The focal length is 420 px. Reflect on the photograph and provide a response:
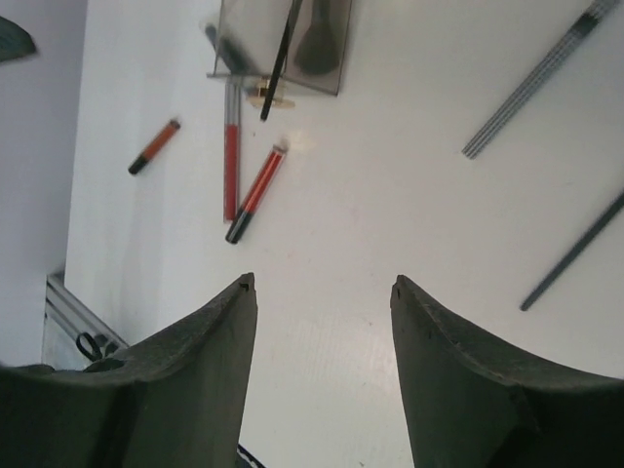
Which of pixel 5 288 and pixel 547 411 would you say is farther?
pixel 5 288

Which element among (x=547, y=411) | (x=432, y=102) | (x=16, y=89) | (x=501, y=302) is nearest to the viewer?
(x=547, y=411)

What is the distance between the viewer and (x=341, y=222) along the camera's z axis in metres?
0.328

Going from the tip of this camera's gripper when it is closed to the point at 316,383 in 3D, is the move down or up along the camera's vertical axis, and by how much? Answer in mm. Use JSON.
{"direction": "down", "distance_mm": 107}

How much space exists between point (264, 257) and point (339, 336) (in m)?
0.103

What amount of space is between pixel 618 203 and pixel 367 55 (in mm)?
193

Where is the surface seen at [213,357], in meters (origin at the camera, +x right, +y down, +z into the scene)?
(-0.022, 0.027, 0.094)

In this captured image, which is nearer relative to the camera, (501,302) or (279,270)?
(501,302)

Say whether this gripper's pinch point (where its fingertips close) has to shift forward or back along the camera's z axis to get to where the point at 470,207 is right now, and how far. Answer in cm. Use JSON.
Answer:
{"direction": "forward", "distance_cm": 11.2}

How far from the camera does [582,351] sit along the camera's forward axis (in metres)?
0.223

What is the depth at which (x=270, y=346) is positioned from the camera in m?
0.384

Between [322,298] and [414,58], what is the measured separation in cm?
19.3

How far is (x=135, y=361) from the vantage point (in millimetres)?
77

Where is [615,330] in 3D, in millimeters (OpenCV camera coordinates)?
(159, 50, 212)

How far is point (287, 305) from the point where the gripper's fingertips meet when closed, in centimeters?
22.6

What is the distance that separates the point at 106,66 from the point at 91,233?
236 millimetres

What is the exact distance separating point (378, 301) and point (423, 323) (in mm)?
209

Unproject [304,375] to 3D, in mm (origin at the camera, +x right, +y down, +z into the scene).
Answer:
(-6, 120, 357)

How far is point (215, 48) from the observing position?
401mm

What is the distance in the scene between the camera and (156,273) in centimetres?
51.0

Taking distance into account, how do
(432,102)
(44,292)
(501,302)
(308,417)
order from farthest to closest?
(44,292)
(308,417)
(432,102)
(501,302)

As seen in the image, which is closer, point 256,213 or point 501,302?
point 501,302

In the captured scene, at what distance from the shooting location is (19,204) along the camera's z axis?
676mm

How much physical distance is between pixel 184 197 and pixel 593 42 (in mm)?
387

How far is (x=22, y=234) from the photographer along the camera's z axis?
0.693 meters

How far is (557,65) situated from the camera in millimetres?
224

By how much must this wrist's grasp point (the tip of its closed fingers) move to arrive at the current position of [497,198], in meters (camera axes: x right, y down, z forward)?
(0.108, -0.038, 0.100)
